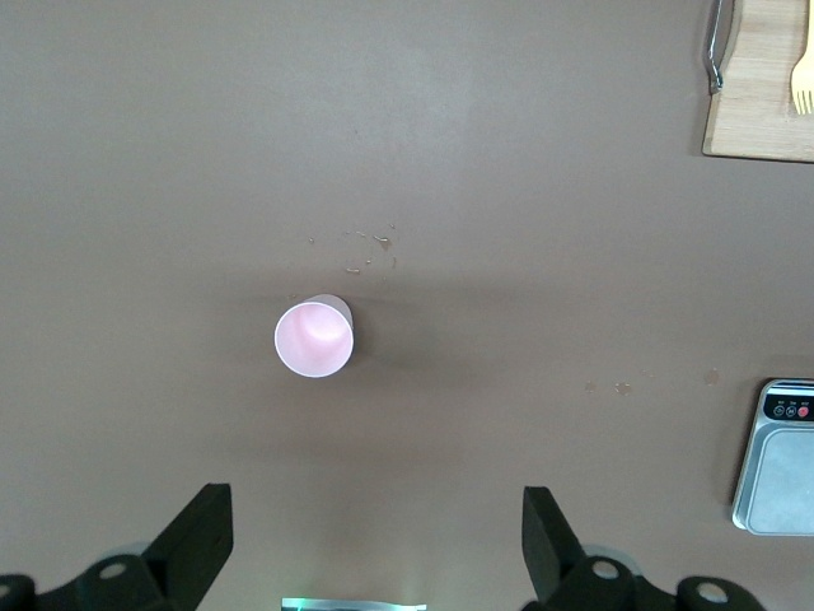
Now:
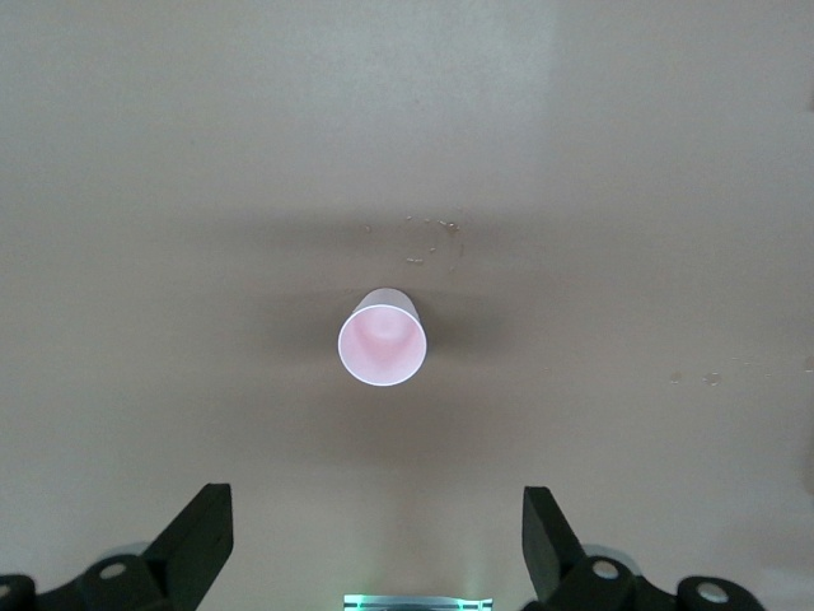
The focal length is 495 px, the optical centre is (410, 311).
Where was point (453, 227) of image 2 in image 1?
[386, 241]
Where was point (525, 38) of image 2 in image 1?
[447, 84]
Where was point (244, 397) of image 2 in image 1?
[194, 393]
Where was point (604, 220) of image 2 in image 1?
[520, 241]
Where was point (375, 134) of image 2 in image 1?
[319, 158]
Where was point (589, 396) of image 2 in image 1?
[512, 402]
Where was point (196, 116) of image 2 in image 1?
[164, 136]
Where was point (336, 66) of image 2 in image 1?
[287, 100]
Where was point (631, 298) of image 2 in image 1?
[546, 311]
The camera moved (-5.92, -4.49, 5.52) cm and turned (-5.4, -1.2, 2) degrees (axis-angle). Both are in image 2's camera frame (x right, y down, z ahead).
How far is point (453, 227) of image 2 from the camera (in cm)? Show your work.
Same point in image 1: (386, 241)
Lens distortion: small
Corrected for the turn = (386, 241) rotated by (5.4, 1.2, -2) degrees = (393, 193)
Parallax in x = 393 - 453 = -60 px
Pixels from centre = 393 - 410 = -17 px
Depth = (focal length * move right - pixels from centre * move ahead) / parallax = (495 * (-5.92) - (-17) * 5.52) / (-60) = (-2930.4 - (-93.84)) / (-60) = -2836.56 / (-60) = 47.3 cm
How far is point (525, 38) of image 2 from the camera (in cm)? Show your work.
Same point in image 1: (447, 84)
Lens distortion: small
Corrected for the turn = (447, 84) rotated by (5.4, 1.2, -2) degrees = (450, 23)
Parallax in x = 450 - 525 = -75 px
Pixels from centre = 450 - 410 = 40 px
Depth = (focal length * move right - pixels from centre * move ahead) / parallax = (495 * (-5.92) - 40 * 5.52) / (-75) = (-2930.4 - 220.8) / (-75) = -3151.2 / (-75) = 42.0 cm
